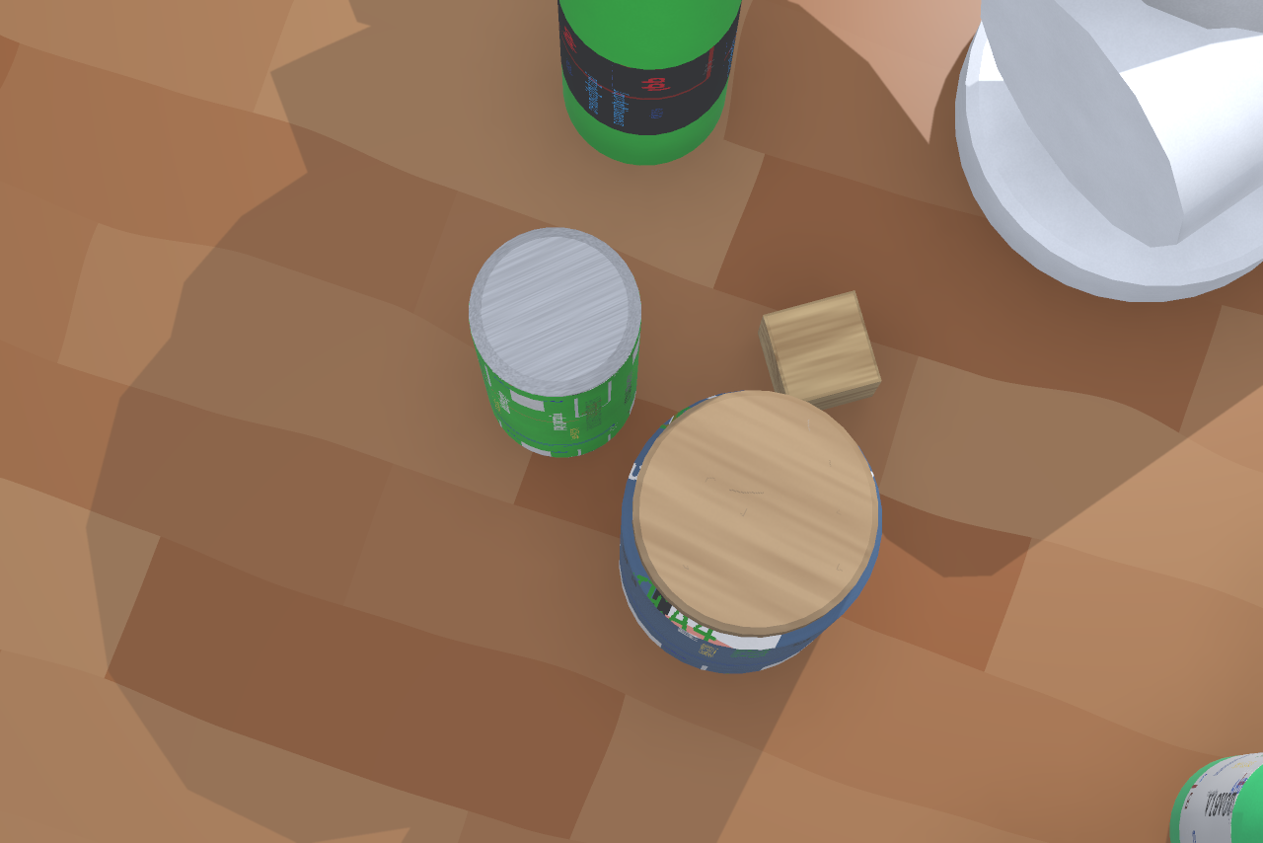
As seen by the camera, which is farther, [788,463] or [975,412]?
[975,412]

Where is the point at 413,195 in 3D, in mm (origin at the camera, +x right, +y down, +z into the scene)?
(-79, -82, 890)

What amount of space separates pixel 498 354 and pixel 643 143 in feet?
0.490

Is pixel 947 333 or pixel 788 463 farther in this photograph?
pixel 947 333

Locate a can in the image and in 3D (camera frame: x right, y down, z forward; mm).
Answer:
(557,340), at (-22, -25, 746)

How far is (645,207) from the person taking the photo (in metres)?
0.890

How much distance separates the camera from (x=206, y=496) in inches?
34.31

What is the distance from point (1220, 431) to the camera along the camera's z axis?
0.879 meters

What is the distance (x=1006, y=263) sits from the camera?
889 mm

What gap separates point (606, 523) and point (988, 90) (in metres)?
0.204

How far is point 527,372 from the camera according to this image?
74.4 cm

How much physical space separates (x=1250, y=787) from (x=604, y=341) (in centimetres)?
24.5

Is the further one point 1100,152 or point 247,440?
point 247,440

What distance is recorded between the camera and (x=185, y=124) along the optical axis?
0.894m

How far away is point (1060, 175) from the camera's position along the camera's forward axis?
0.858 meters

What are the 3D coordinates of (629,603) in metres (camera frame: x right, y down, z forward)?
(-0.001, 0.063, 0.850)

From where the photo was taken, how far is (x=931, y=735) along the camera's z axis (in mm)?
861

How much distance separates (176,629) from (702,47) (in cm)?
28.0
